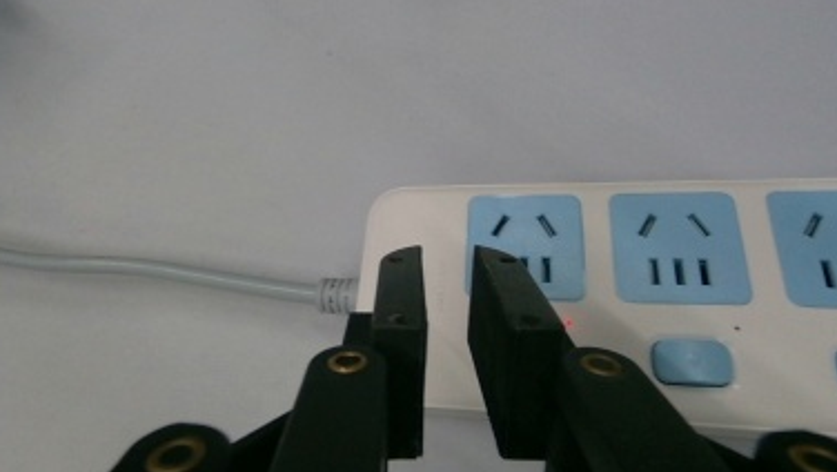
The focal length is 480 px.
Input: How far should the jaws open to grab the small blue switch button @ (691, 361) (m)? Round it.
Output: 0.01
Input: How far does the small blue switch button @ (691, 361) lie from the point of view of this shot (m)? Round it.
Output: 0.12
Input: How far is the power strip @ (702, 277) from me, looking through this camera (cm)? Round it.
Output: 13
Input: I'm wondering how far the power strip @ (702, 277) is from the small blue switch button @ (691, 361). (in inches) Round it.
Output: 1
